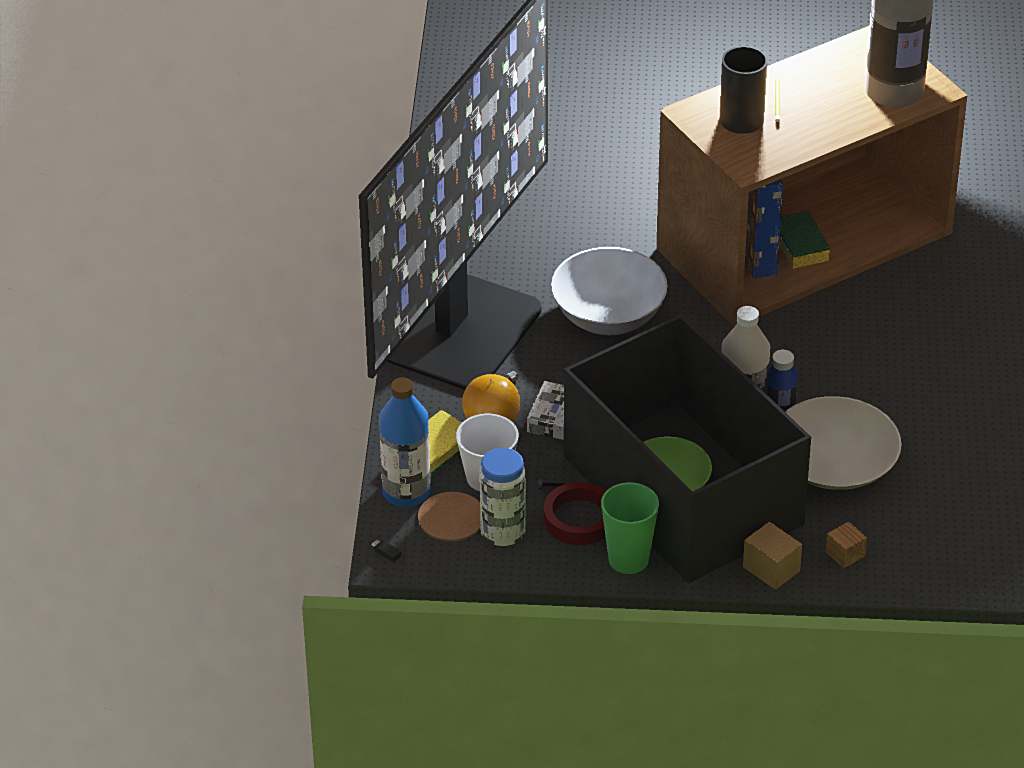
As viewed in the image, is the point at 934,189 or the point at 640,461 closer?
the point at 640,461

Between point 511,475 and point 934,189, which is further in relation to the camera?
point 934,189

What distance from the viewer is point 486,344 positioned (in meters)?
4.82

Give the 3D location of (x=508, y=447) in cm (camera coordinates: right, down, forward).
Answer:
(-0.5, 8.9, 461.1)

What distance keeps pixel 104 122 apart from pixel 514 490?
6.947 ft

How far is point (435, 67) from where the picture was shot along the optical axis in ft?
17.44

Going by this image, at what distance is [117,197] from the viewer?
6.14 m

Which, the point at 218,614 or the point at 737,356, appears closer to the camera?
the point at 737,356

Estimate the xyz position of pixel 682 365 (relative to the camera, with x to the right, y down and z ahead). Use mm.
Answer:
(243, -26, 4667)

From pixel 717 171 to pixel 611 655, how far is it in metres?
0.95

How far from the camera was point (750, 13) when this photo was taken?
5.41 meters

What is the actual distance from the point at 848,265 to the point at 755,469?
24.72 inches

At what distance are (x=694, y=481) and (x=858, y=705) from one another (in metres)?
0.62

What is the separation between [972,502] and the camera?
4584mm

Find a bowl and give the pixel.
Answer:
[609, 289]

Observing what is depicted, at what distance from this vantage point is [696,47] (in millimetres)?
5348

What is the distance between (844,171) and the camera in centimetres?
509.5

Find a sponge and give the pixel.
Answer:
(802,240)

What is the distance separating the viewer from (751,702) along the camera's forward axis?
4.08 m
